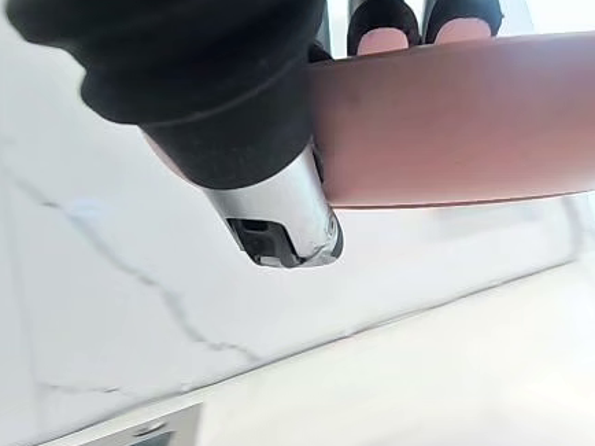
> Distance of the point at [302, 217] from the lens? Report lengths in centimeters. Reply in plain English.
In camera coordinates, the point at [302, 217] has a depth of 8.4 cm.
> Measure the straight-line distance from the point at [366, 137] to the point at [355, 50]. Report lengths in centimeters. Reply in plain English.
The 3D distance between the point at [366, 137] and the point at [355, 50] comes to 6.5 cm.
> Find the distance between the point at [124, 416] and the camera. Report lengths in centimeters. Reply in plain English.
From the lens, the point at [124, 416] is about 44.2 cm away.
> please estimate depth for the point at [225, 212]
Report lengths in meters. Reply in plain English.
The point at [225, 212] is at a depth of 0.080 m.
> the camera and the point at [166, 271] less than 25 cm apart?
No
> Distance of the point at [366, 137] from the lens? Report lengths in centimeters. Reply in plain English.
The range from the camera to the point at [366, 137] is 8.1 cm.
